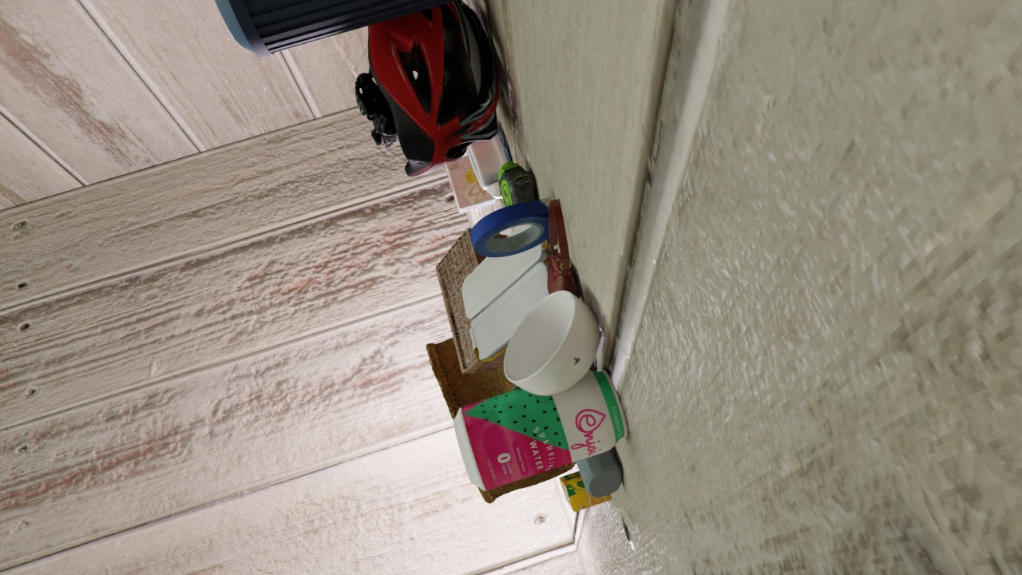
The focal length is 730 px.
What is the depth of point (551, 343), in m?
0.695
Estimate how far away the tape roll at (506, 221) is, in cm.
78.7
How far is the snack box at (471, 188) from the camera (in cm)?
143.2
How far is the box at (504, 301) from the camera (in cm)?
93.8
